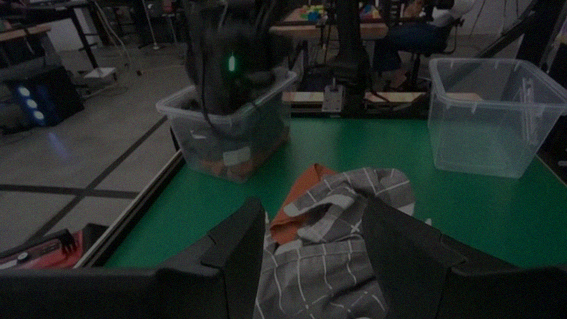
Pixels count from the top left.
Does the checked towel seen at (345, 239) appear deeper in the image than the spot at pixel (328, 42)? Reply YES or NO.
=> NO
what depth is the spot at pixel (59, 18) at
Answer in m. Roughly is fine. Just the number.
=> 3.5
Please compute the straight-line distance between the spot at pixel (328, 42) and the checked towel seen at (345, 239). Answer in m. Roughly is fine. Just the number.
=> 1.9
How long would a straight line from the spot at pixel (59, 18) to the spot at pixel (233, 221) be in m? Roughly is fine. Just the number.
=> 4.7
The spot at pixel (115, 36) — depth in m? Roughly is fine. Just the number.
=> 5.1
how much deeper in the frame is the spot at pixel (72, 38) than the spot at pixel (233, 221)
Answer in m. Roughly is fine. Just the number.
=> 4.2
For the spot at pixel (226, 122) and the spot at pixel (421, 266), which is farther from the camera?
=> spot at pixel (226, 122)
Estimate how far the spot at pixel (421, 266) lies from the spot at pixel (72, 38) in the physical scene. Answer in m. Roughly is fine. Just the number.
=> 5.6
